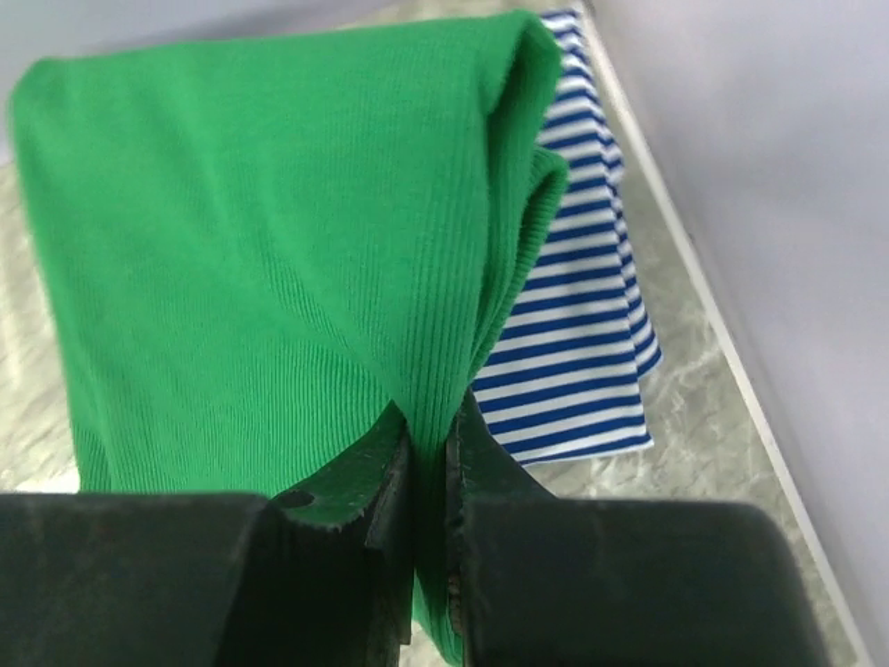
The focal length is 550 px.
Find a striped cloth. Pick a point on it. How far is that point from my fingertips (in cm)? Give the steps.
Where the fingertips would meet: pixel (436, 398), depth ≈ 14.9 cm
Striped cloth: pixel (557, 388), depth ≈ 24.9 cm
Forward = object depth - fingertip depth = 24.9 - 14.9 = 10.0 cm
Right of the fingertips ≈ 5.2 cm
Down from the fingertips ≈ 0.8 cm
Straight-line distance = sqrt(forward^2 + right^2 + down^2) = sqrt(10.0^2 + 5.2^2 + 0.8^2) = 11.3 cm
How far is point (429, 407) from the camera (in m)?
0.125
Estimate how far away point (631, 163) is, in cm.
27.5
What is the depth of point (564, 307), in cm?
24.8
